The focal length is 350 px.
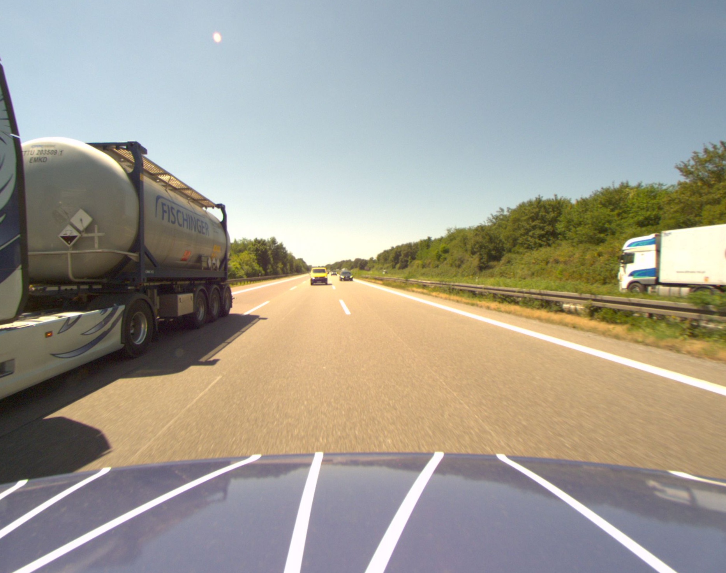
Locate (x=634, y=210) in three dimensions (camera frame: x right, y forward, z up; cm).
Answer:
(3184, 4664, 921)

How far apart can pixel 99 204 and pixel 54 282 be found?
1.56 meters

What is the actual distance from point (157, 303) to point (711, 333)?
37.6ft

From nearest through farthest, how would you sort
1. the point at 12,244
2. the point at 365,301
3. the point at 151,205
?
the point at 12,244 < the point at 151,205 < the point at 365,301

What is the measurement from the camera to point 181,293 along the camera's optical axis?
28.6 feet

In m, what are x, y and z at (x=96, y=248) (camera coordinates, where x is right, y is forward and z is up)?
(-4.42, 5.33, 0.63)

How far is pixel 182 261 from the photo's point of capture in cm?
849

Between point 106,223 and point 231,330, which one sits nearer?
point 106,223

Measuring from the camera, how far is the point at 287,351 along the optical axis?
24.0ft

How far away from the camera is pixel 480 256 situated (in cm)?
6954

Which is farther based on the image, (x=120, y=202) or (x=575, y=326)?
(x=575, y=326)

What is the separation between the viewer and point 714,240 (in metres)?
19.5

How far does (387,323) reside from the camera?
1100 centimetres

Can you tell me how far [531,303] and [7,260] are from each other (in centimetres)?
1406

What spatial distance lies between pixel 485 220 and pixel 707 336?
65499 millimetres

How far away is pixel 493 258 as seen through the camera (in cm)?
6830

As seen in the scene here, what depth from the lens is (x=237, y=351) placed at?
23.8ft

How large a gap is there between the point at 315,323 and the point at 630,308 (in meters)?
7.94

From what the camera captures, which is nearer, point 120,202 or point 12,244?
point 12,244

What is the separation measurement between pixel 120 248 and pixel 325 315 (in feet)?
26.5

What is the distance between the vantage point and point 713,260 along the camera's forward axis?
1955 cm

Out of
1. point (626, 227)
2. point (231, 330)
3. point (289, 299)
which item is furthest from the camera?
point (626, 227)

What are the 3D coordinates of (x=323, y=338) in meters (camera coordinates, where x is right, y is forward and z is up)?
(-1.02, 8.65, -1.27)
